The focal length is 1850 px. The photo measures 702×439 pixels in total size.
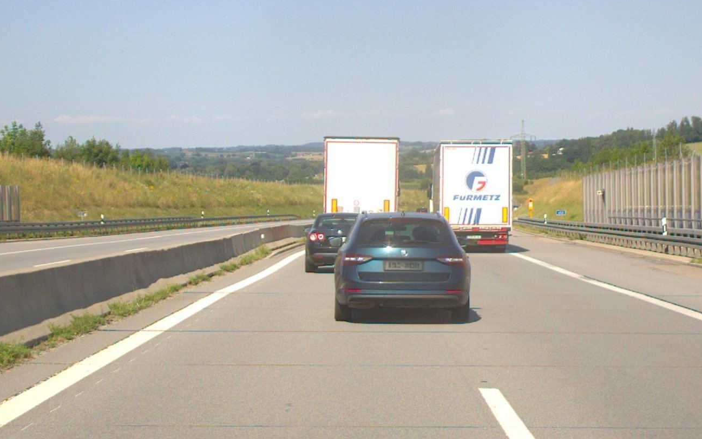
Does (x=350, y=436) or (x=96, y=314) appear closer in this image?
(x=350, y=436)

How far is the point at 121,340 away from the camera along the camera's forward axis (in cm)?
2061

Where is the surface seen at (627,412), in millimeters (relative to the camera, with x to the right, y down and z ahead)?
(2058, 1426, 13793)

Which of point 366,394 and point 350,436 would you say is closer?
point 350,436

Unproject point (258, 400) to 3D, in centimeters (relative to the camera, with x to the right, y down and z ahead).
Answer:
(-72, 141, 1451)

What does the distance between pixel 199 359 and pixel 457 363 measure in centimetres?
255

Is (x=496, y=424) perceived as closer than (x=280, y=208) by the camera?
Yes

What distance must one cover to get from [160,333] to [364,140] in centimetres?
4161

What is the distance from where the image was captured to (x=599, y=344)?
20.6 metres

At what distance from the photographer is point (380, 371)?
17119 millimetres

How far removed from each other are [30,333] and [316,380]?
14.1 feet

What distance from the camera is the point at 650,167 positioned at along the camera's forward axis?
3100 inches

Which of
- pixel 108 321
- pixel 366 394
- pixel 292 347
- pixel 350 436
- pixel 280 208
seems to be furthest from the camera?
pixel 280 208

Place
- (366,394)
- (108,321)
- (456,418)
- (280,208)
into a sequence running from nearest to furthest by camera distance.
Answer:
(456,418) → (366,394) → (108,321) → (280,208)

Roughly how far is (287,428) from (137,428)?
102cm

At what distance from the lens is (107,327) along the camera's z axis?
22.3 m

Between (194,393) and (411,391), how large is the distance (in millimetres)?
1778

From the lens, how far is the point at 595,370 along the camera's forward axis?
687 inches

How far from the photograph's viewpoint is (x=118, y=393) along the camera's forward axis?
1490 centimetres

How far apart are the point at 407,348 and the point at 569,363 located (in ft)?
7.62

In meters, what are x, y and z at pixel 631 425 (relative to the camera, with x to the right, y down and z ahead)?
(1.95, 1.42, 12.88)

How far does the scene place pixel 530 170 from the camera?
210 ft

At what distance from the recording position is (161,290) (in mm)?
29678
